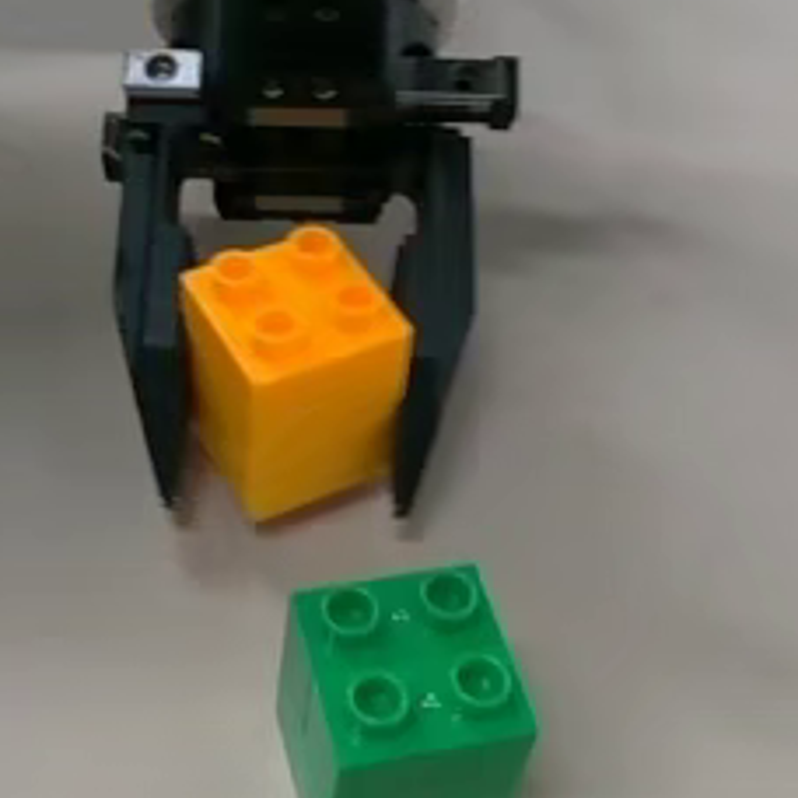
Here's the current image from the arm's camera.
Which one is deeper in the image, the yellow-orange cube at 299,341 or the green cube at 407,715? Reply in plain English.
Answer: My answer is the yellow-orange cube.
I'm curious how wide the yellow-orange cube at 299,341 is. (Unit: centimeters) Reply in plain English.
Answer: 4.2 cm
